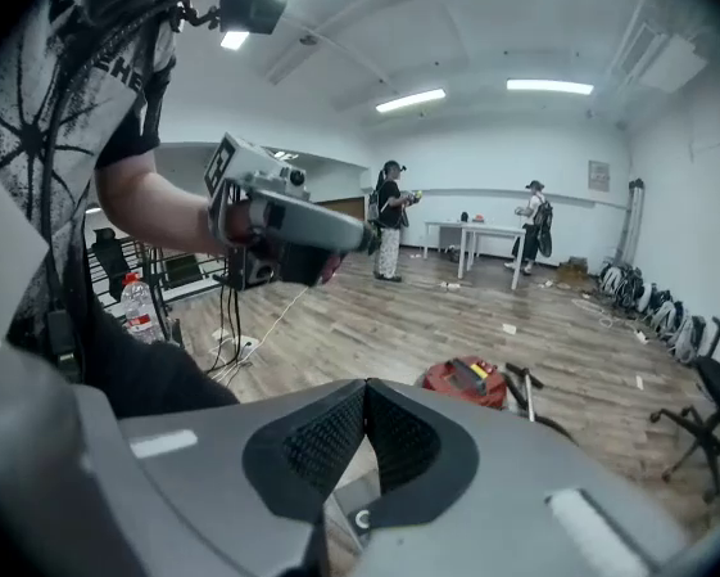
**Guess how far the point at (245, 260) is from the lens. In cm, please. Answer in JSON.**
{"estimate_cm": 18.0}

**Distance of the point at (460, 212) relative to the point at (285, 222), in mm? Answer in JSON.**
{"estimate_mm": 4743}

